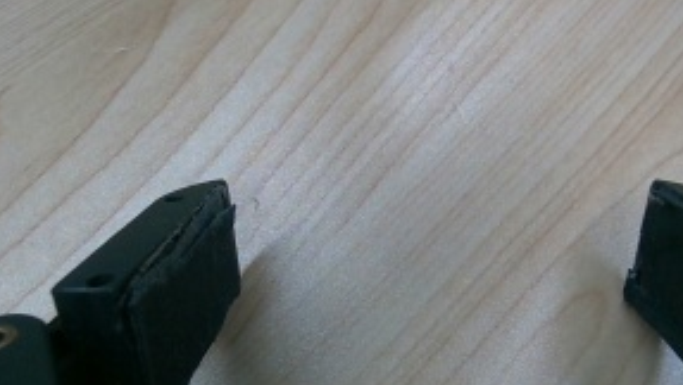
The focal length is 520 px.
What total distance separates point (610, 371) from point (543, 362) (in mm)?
12

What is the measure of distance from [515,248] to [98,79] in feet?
0.34

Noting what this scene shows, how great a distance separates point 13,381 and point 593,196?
0.335ft

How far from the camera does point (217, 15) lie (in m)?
0.14

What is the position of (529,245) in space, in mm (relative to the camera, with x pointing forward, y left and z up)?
(101, -38, -11)

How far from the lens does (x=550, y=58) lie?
0.404ft

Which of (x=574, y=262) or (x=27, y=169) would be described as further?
(x=27, y=169)

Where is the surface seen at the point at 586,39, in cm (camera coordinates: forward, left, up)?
(12.5, -6.1, 3.8)

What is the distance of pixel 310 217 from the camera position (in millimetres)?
109

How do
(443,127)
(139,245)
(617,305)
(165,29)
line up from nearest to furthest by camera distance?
(139,245) < (617,305) < (443,127) < (165,29)

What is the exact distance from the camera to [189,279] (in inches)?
3.03

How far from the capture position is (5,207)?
118 mm

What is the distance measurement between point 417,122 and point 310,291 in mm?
45

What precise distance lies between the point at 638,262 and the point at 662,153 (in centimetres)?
3.4

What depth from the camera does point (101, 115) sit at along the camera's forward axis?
0.417ft

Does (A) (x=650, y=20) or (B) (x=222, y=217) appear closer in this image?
(B) (x=222, y=217)

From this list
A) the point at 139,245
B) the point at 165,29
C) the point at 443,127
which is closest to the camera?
the point at 139,245

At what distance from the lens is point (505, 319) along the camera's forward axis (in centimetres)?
9.5

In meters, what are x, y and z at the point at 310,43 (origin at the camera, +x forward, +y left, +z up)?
(0.132, 0.007, 0.037)

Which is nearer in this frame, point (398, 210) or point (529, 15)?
point (398, 210)

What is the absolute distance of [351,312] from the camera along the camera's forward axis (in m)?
0.10

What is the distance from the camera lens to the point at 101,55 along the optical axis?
0.14m

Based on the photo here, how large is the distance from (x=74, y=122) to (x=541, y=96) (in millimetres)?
108
